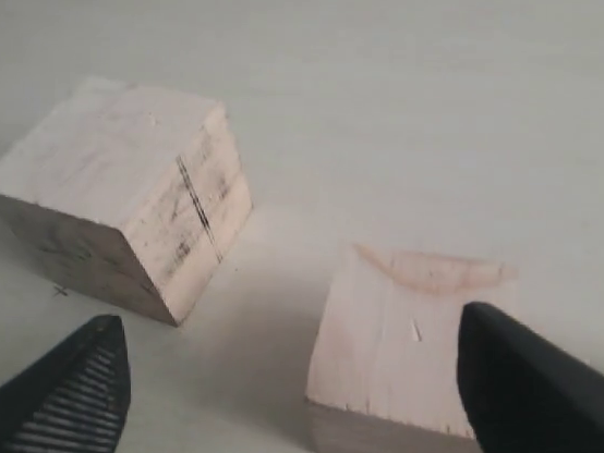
Is the horizontal gap from the largest cube at 122,199 to the left edge bigger than half the image width? -> no
If your gaze crosses the photo side to side and lands on the largest cube at 122,199 earlier than the smaller cube at 405,340, which edge is it heading toward, right or left? -> right
Scanning the photo bottom row first and moving up, which gets encountered later, the smaller cube at 405,340 or the largest cube at 122,199? -> the largest cube
Could the gripper sweep through the whole right half of the photo and hit the smaller cube at 405,340? -> yes
